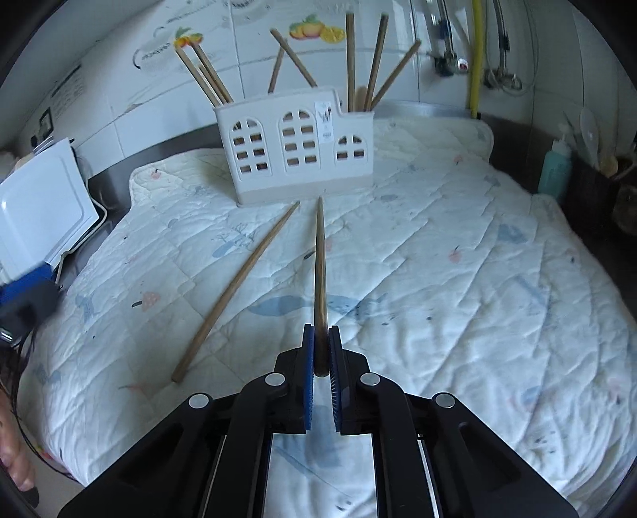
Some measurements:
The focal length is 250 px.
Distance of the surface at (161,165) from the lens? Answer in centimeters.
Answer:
It's 39.9 centimeters away.
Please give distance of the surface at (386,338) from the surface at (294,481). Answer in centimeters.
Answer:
Roughly 10.3 centimeters in a straight line.
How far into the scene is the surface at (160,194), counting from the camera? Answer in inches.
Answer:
The depth is 16.6 inches.
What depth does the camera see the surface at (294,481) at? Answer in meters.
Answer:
I'd estimate 0.090 meters.
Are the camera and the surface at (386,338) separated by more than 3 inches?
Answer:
yes
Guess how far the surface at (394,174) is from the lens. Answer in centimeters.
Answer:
Somewhere near 35.3 centimeters.
